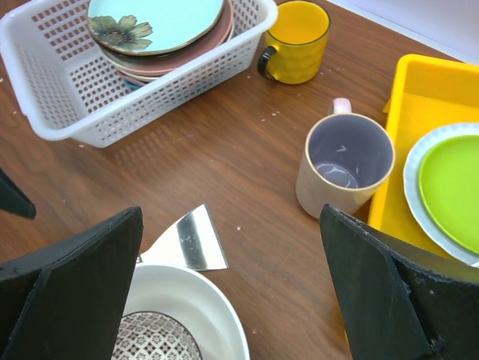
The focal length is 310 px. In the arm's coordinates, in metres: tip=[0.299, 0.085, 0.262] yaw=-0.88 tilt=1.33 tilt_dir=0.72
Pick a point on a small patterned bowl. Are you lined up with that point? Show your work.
Small patterned bowl: pixel (150, 335)
Going straight down, the gripper lands at: (251, 280)
Offset right in the picture ≈ -0.096 m
Offset up in the picture ≈ -0.060 m
Picture right, in the arm's axes = (cos(yaw), sin(yaw)) = (cos(-0.88), sin(-0.88)) = (0.637, -0.771)
Picture up, in the arm's axes = (-sin(yaw), cos(yaw)) = (0.771, 0.637)
Move = offset right × picture right + offset up × picture up = -0.096 × (0.637, -0.771) + (-0.060) × (0.771, 0.637) = (-0.107, 0.036) m
Target = tip + move = (0.299, 0.085) + (-0.107, 0.036) = (0.192, 0.121) m
Length of the move = √((-0.107)² + 0.036²) = 0.113 m
Lined up (within 0.02 m)? 0.113 ≥ 0.02, so no
